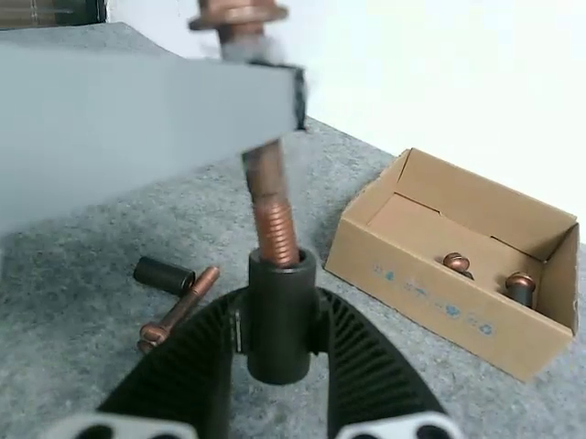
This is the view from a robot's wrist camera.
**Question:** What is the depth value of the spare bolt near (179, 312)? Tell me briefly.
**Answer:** The depth of the spare bolt near (179, 312) is 24.3 cm.

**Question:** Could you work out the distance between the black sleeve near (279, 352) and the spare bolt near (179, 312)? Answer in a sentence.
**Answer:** In the real scene, the black sleeve near (279, 352) and the spare bolt near (179, 312) are separated by 14.3 cm, point to point.

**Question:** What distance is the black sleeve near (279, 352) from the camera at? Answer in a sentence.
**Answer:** From where the picture was taken, the black sleeve near (279, 352) is about 11.7 cm away.

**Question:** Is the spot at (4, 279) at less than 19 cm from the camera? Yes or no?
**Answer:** no

